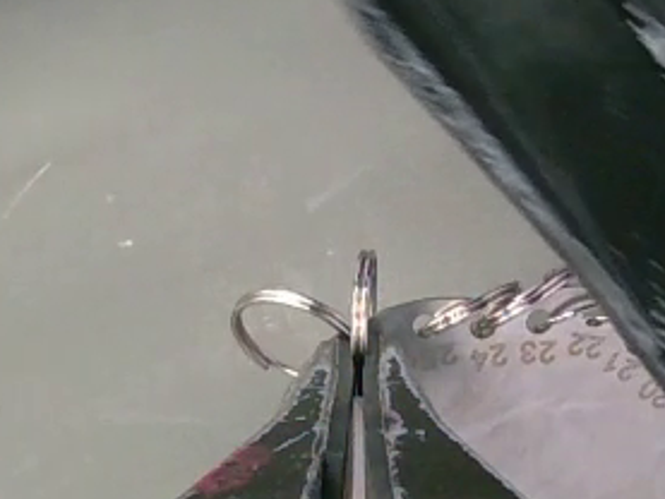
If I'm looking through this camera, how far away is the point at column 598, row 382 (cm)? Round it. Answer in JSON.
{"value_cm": 16}
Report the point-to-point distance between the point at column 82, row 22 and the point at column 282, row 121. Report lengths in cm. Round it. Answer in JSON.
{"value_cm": 11}
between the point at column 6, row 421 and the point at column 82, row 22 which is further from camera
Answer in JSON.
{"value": "point at column 82, row 22"}
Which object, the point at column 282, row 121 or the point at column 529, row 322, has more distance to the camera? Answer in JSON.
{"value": "point at column 282, row 121"}
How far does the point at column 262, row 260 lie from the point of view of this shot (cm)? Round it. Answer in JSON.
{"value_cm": 32}
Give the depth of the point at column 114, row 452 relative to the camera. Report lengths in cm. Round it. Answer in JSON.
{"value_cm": 29}
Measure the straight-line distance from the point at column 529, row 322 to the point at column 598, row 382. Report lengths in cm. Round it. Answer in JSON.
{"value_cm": 2}
